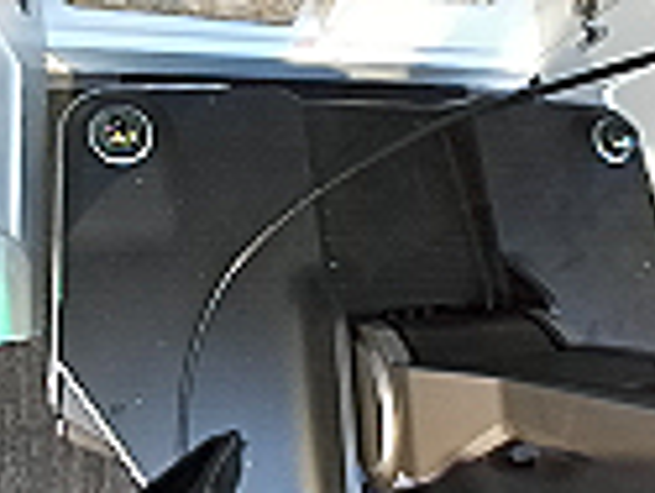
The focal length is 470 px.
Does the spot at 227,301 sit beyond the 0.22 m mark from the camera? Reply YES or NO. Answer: YES
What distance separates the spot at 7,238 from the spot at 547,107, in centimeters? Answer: That's roughly 61.1 cm.
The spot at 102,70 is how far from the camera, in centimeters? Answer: Close to 66.9 cm.
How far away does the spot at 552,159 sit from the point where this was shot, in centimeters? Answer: 56.5 cm, roughly.
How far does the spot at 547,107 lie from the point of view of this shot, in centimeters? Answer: Estimated at 58.2 cm.
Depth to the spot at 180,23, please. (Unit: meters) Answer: Approximately 0.647 m.
